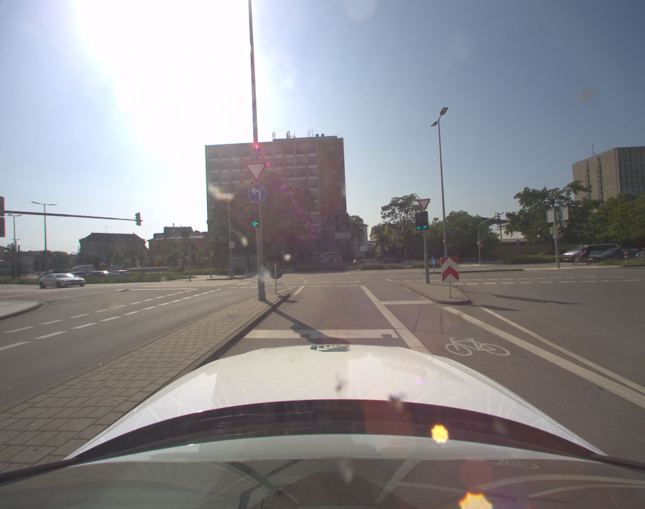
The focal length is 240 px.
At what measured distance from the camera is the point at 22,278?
141 feet

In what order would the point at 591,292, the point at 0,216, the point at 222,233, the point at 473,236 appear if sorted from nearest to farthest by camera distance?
1. the point at 591,292
2. the point at 0,216
3. the point at 473,236
4. the point at 222,233

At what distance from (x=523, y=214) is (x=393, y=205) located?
2579 cm

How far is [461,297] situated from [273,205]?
146 ft

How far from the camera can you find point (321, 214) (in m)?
73.9

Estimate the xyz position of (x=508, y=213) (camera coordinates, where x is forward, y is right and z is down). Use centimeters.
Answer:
(4093, 3084, -658)

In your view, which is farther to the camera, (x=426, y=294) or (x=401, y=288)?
(x=401, y=288)

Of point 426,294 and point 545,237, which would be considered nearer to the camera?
point 426,294

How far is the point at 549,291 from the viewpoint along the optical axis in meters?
8.53

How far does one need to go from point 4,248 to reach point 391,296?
21752 mm

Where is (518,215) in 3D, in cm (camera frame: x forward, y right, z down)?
(4019, 3187, -612)

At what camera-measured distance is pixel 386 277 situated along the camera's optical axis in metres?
15.8

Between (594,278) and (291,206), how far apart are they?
41.9m

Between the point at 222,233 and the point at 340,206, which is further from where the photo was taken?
the point at 340,206

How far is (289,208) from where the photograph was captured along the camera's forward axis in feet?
153

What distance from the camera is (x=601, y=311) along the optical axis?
575cm

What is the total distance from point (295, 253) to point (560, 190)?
161ft

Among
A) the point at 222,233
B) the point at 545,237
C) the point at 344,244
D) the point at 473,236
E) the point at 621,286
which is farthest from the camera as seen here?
the point at 344,244

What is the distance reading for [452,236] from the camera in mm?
35373

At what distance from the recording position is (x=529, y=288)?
356 inches

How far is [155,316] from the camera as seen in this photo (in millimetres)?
6900

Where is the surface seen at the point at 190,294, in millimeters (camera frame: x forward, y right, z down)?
(11807, -6678, 2006)

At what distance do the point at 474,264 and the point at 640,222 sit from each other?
33462mm
